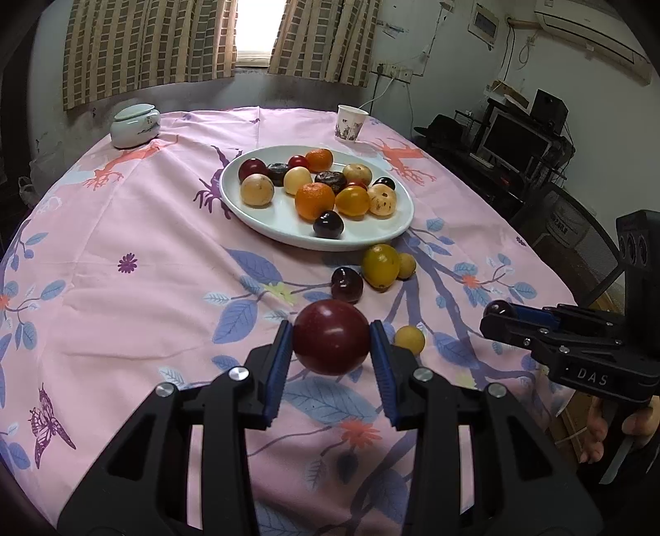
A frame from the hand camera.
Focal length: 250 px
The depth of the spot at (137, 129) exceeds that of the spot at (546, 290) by 10 centimetres.
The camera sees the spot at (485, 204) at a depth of 46 centimetres.
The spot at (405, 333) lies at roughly 19 centimetres from the camera.
